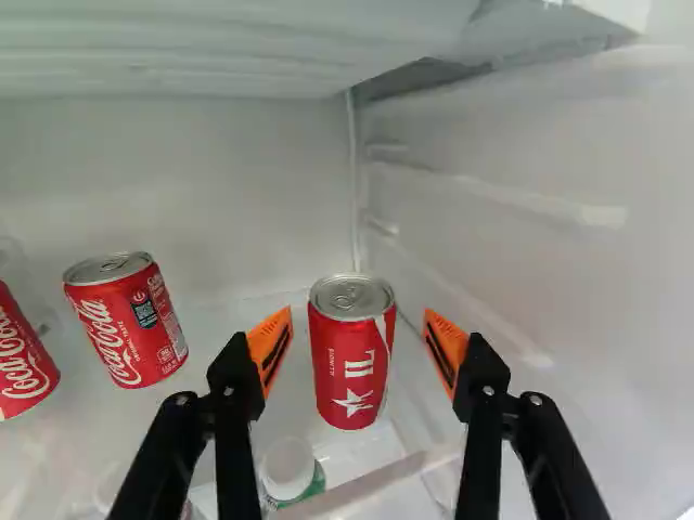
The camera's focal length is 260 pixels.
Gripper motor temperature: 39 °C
Estimate how far from the lens the ridged side wall at pixel column 543, row 271 is. I need it in cm. No need to be exact. Just the number.
=> 14
Need the closer of the back wall at pixel column 174, row 173 and the point at pixel column 288, row 469 to the camera.
=> point at pixel column 288, row 469
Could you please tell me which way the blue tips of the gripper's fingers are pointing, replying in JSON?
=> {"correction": "The fingertips are orange, not blue.", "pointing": "away from the camera, into the white compartment"}
Which is the more faraway one, the red can at pixel column 350, row 363 or the point at column 552, row 438?
=> red can at pixel column 350, row 363
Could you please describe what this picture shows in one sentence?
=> A two-fingered gripper with orange tips reaches into a white, fridge-like interior, with its fingers on either side of a red drink can and more red cans to the left.
How far apart, point to point, are the back wall at pixel column 174, row 173 and the point at pixel column 288, row 469? I need it in cm. No need to be exact. Just the number.
=> 31
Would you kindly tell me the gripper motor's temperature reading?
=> It is 39 °C.
